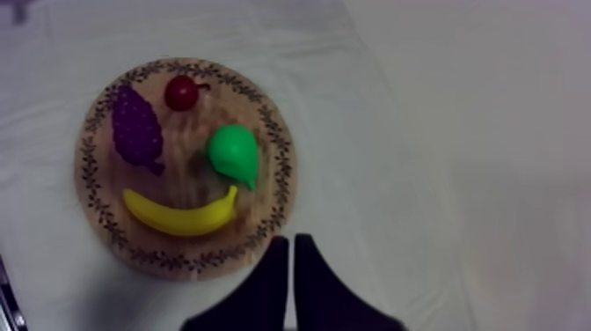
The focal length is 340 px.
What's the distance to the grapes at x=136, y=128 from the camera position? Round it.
0.37 meters
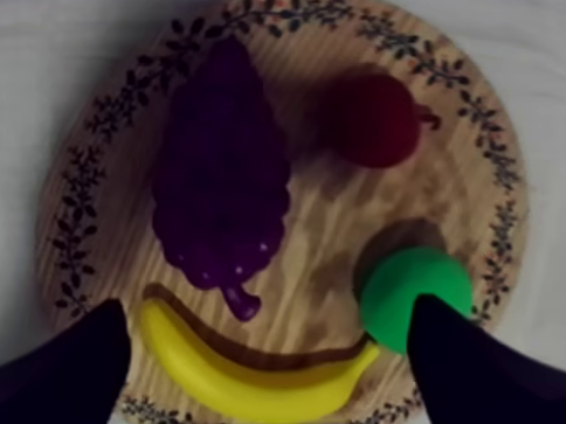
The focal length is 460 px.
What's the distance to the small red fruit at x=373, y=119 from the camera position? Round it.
0.20 meters
